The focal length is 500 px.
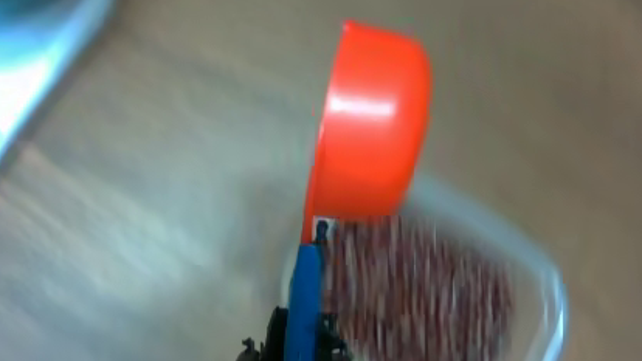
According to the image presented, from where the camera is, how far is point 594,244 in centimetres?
38.4

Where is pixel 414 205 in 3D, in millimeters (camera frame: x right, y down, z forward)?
(60, 16, 327)

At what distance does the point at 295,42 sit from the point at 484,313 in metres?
0.22

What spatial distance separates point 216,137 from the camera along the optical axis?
0.34 metres

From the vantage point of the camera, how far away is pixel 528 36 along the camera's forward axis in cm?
40.4

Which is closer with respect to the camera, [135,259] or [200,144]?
[135,259]

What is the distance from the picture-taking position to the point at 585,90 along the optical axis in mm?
406

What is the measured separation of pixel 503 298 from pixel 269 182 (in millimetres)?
171

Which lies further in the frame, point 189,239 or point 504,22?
point 504,22

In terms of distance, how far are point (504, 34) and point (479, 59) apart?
0.03 m

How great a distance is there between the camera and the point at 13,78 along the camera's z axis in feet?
0.98

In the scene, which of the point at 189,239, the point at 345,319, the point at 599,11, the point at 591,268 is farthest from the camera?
the point at 599,11

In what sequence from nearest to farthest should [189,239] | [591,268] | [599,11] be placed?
[189,239] < [591,268] < [599,11]

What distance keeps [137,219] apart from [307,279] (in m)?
0.26

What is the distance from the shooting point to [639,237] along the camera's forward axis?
39.3 cm

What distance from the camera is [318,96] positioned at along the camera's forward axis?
0.36 metres

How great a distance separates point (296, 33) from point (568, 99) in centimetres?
21.9

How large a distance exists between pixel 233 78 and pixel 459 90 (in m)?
0.17

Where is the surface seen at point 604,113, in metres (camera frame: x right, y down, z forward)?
(0.226, -0.053, 0.406)

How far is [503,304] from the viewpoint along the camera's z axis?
32.3 centimetres

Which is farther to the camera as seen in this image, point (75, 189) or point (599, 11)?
point (599, 11)

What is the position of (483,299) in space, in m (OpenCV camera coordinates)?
(0.103, 0.076, 0.320)

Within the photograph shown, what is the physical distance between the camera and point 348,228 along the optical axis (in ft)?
1.00
